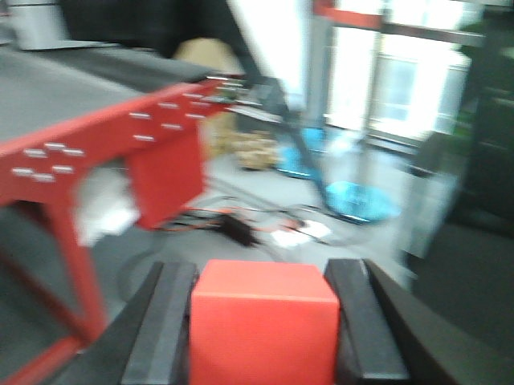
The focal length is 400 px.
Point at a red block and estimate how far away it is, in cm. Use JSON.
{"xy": [265, 317], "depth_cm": 9.1}
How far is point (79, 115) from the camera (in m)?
0.823
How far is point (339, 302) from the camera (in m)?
0.094
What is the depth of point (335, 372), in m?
0.093
